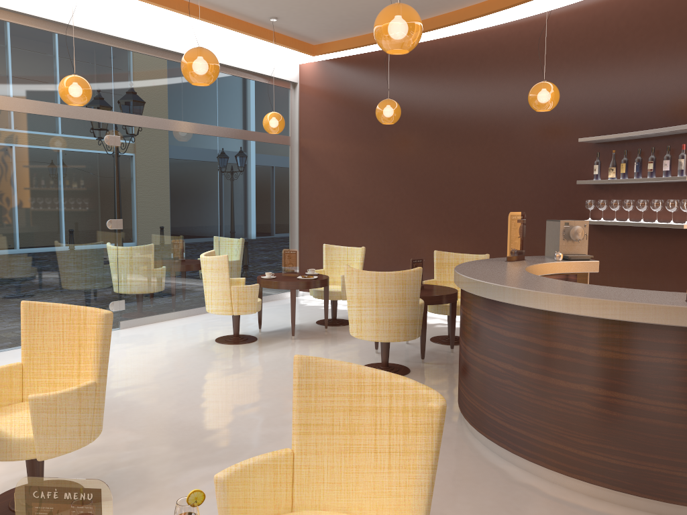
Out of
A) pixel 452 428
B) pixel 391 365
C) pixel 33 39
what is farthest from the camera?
pixel 33 39

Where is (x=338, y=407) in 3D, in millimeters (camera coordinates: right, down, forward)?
(-18, 549, 2180)

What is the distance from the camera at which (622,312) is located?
299cm

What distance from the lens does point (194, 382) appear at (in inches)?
206

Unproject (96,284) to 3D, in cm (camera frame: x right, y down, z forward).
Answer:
(-293, 32, 705)

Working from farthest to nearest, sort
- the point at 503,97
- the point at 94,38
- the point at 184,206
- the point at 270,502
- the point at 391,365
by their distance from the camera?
the point at 184,206, the point at 503,97, the point at 94,38, the point at 391,365, the point at 270,502

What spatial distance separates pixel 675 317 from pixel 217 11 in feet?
21.8

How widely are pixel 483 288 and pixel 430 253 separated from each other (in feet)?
15.3

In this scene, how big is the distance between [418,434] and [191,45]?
719cm

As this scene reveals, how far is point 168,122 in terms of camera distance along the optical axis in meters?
7.73

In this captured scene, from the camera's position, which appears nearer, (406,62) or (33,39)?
(33,39)

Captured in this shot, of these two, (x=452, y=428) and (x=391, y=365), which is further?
(x=391, y=365)

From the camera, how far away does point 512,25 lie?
23.8 ft

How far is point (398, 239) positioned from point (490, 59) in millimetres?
2736

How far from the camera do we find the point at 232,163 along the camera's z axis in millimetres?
8682

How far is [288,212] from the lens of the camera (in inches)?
384

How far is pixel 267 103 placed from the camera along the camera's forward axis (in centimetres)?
919

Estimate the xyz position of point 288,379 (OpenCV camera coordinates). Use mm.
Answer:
(-496, 1092, 5336)

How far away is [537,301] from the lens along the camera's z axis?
3.31 meters

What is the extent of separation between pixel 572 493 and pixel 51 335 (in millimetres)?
3046

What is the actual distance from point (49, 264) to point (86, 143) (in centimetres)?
144

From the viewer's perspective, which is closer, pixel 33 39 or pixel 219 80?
pixel 33 39

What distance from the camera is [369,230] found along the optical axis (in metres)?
9.01
